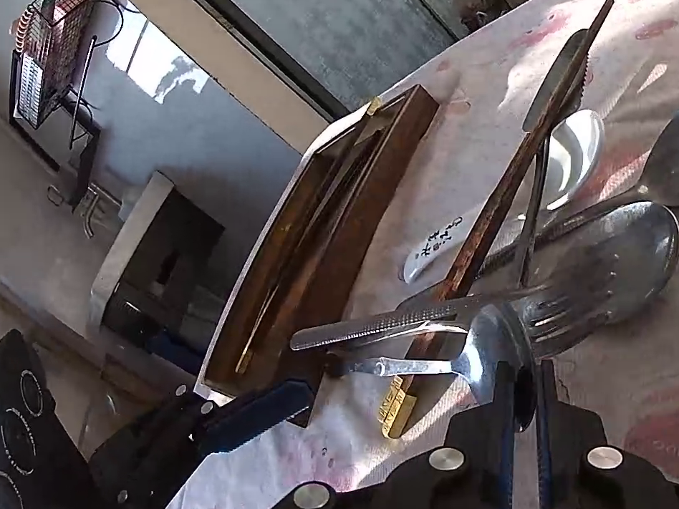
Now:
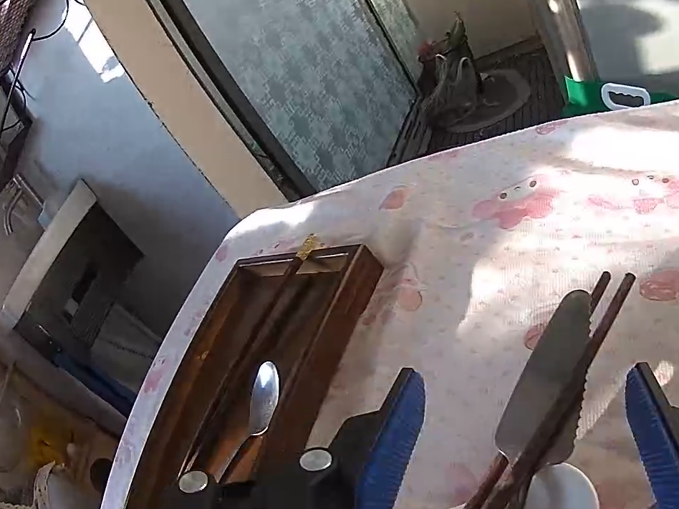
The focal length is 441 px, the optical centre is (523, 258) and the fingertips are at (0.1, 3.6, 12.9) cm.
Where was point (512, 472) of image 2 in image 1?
[535, 131]
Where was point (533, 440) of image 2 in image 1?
[550, 107]
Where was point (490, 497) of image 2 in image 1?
[520, 157]
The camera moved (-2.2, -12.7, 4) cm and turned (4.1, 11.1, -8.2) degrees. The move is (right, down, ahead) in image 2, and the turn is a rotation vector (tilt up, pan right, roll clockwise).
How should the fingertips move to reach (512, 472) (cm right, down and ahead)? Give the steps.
In image 1: (535, 131)
Lens distortion: large, but it mostly cancels out here
With the camera's turn undone = (535, 131) rotated by (-4.1, -11.1, 8.2) degrees = (465, 160)
Parallax in y = 160 - 472 = -312 px
Pixels from centre = 160 - 258 = -98 px
Depth = (focal length * move down - pixels from centre * move ahead) / parallax = (441 * (-12.7) - (-98) * 4) / (-312) = (-5600.7 - (-392)) / (-312) = -5208.7 / (-312) = 16.7 cm
Right of the camera: about -0.5 cm
Down from the camera: about 8.9 cm
Offset = (right, down, depth) - fingertips = (-0.5, 8.9, 16.7) - (0.1, 3.6, 12.9) = (-0.6, 5.3, 3.8) cm
Would closing now pinch that exact spot? no
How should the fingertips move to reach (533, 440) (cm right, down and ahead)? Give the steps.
In image 1: (550, 107)
Lens distortion: small
With the camera's turn undone = (550, 107) rotated by (-4.1, -11.1, 8.2) degrees = (484, 140)
Parallax in y = 140 - 440 = -300 px
Pixels from centre = 140 - 258 = -118 px
Depth = (focal length * move down - pixels from centre * move ahead) / parallax = (441 * (-12.7) - (-118) * 4) / (-300) = (-5600.7 - (-472)) / (-300) = -5128.7 / (-300) = 17.1 cm
Right of the camera: about 0.4 cm
Down from the camera: about 7.5 cm
Offset = (right, down, depth) - fingertips = (0.4, 7.5, 17.1) - (0.1, 3.6, 12.9) = (0.3, 3.9, 4.2) cm
Would closing now pinch that exact spot? no
